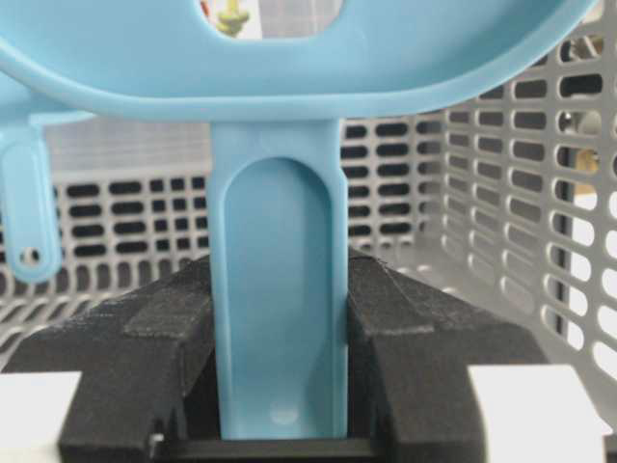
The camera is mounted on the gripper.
pixel (x=201, y=247) distance to camera	447 mm
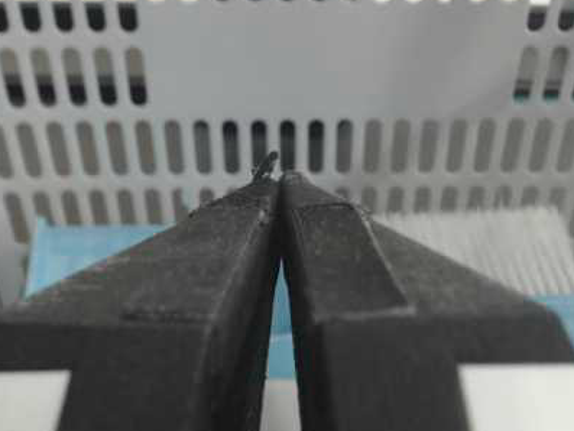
pixel (x=469, y=236) distance to camera	528 mm
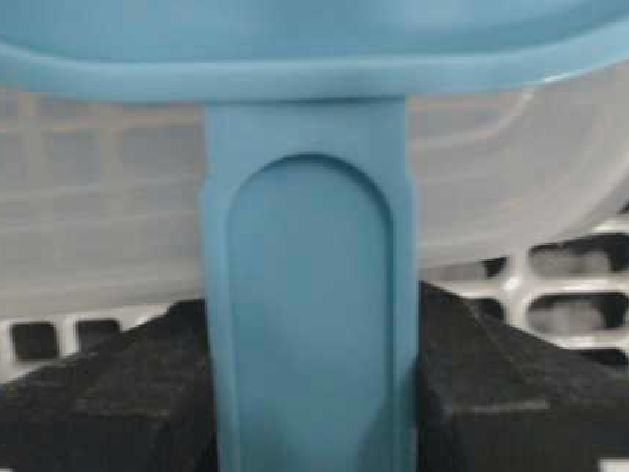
pixel (x=527, y=210) distance to camera	121 mm
